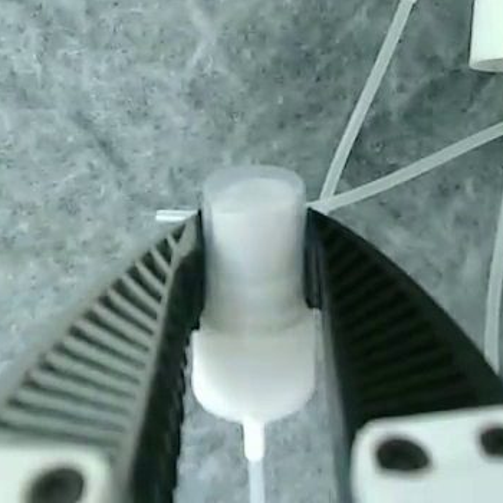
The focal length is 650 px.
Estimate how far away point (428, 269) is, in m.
0.169
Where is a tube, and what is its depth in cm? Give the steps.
Pixel: (404, 7)
Edge pixels: (323, 197), (408, 0)
Apparent size = √((408 - 323)² + (197 - 0)²) = 215 px
Physical size ≈ 5.4 cm
Depth = focal length · physical size / apparent size = 650 · 5.4 / 215 = 16.3 cm
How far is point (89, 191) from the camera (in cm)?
16.6
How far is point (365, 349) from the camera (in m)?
0.092
